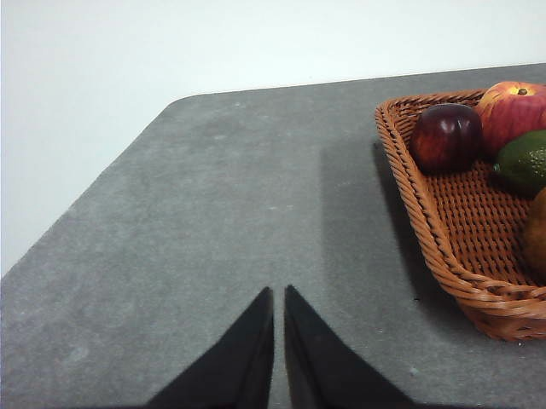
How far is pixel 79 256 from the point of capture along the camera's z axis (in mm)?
352

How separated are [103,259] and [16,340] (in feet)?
0.29

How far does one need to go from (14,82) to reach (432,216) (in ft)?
2.69

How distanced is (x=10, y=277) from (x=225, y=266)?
0.627 ft

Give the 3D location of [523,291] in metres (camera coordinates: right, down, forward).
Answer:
(0.115, 0.041, 0.184)

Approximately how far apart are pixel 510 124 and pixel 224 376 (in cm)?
35.4

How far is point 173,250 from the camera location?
0.34m

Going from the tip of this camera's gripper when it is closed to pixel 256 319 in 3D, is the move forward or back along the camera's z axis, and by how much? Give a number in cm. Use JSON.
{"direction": "back", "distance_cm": 2.4}

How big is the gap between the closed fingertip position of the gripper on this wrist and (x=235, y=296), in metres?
0.17

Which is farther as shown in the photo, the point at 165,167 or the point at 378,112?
the point at 165,167

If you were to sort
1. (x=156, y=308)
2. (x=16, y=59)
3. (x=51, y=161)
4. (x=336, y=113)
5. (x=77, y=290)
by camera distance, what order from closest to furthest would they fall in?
(x=156, y=308) → (x=77, y=290) → (x=336, y=113) → (x=16, y=59) → (x=51, y=161)

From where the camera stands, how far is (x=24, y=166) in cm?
82.5

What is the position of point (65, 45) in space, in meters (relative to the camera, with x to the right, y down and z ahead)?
(-0.393, -0.294, 0.714)

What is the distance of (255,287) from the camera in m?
0.29

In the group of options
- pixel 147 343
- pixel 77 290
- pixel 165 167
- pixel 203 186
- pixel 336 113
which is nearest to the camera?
pixel 147 343

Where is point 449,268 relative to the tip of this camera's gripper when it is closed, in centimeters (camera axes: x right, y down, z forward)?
(8.8, 0.4, 8.1)

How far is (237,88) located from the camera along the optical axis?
2.406 feet

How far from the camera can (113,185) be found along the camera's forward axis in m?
0.46

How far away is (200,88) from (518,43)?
56.6 centimetres

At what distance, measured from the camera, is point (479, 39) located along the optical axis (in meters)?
0.67

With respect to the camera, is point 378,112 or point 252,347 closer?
point 252,347

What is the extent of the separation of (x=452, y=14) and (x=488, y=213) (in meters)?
0.48

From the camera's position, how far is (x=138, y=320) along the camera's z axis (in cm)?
27.8

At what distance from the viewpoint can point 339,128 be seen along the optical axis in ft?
1.75

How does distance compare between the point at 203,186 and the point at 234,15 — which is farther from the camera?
the point at 234,15

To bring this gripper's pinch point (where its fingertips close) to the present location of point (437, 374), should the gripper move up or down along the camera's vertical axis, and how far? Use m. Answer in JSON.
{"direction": "down", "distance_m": 0.066}

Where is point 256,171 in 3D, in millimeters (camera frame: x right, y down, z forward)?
(-27, -39, 451)
